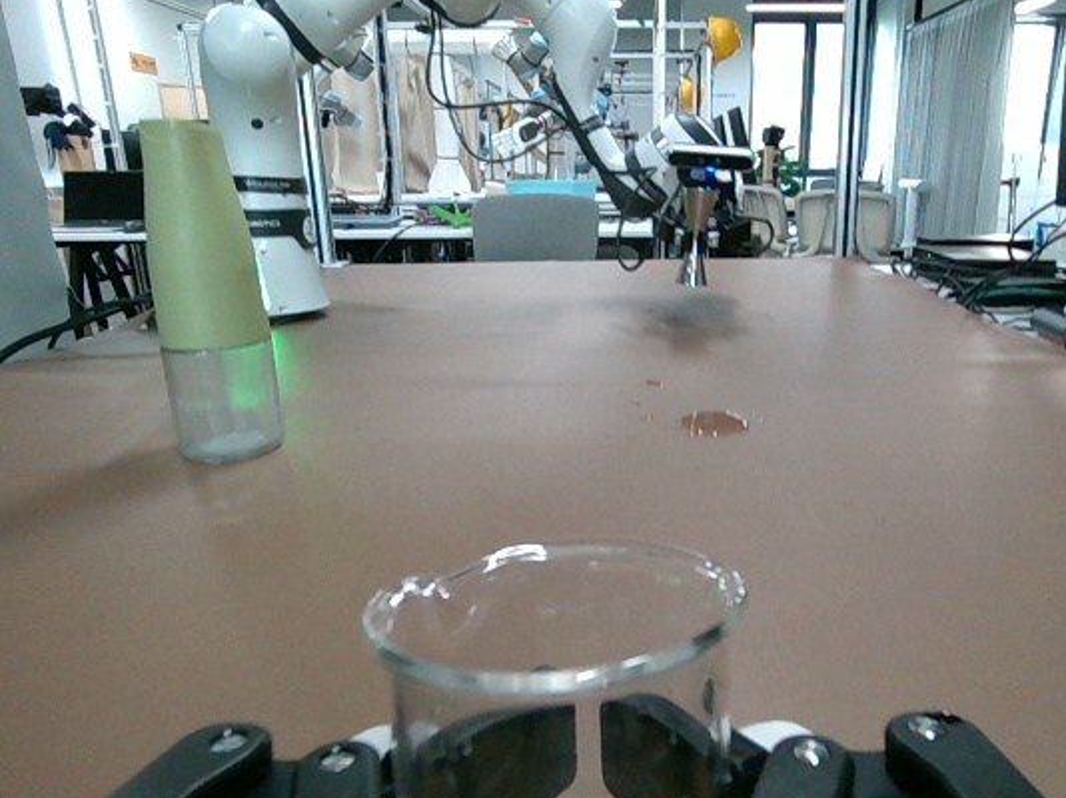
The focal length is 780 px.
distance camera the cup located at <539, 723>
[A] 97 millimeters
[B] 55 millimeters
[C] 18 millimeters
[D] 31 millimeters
A

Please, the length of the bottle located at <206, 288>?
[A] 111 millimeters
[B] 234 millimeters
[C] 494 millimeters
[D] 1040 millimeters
B

